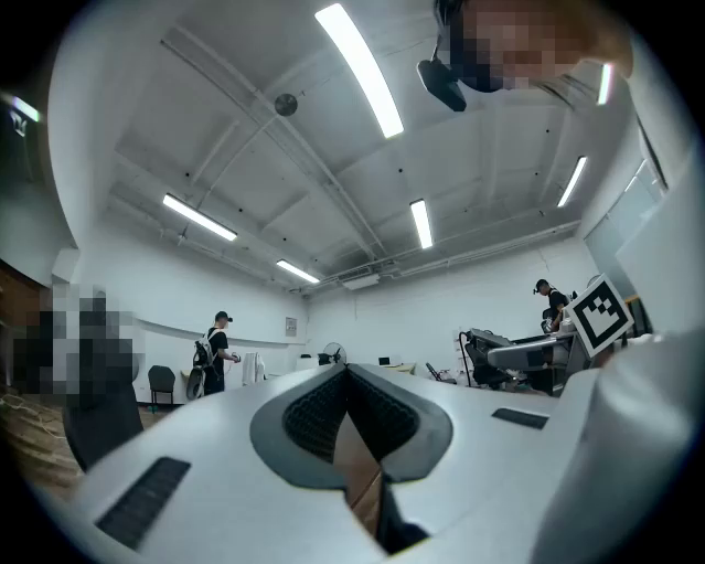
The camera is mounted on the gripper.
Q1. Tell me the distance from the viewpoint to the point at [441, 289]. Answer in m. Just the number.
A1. 4.01

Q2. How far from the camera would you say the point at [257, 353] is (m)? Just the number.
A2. 2.66

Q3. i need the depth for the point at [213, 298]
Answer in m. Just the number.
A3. 3.08

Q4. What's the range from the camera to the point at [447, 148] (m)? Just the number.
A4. 2.10

